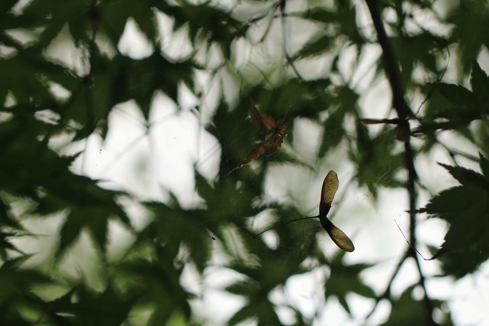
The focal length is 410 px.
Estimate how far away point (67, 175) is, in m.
0.214
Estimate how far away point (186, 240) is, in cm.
21.5
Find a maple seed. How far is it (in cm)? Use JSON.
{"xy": [323, 214], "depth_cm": 20.3}
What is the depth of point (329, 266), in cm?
21.5
